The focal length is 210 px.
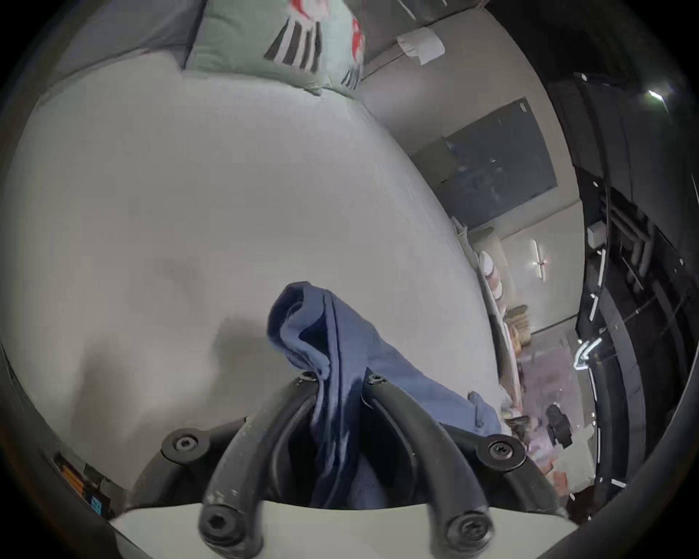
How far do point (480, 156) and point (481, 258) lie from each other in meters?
1.495

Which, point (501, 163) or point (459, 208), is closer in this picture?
point (501, 163)

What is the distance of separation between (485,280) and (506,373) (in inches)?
51.05

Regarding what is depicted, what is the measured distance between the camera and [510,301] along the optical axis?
3.379m

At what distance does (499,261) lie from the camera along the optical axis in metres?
2.835

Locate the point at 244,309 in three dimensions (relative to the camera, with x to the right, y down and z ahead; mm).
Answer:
(-74, 21, 132)

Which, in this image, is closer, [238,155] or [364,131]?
[238,155]

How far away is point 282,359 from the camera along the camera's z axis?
0.135 m

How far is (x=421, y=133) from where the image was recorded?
210.5 centimetres

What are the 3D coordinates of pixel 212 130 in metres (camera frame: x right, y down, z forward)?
(-0.148, -0.160, 0.151)

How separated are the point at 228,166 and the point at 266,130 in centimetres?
10.9

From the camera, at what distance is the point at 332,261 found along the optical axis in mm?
221

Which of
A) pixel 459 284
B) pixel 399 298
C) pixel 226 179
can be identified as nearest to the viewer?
pixel 226 179

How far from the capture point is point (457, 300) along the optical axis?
578mm

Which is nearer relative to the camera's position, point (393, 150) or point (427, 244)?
point (427, 244)

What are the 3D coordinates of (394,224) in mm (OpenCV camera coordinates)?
(90, -110, 401)

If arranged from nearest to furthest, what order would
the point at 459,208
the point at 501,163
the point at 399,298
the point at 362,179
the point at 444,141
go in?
1. the point at 399,298
2. the point at 362,179
3. the point at 444,141
4. the point at 501,163
5. the point at 459,208

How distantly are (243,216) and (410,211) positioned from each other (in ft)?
1.567

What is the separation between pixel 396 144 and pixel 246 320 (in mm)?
1272

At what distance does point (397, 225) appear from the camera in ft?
1.358

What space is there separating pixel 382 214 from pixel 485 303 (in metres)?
2.325

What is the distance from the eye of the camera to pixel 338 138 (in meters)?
0.385

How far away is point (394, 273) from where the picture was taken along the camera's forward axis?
0.316 m
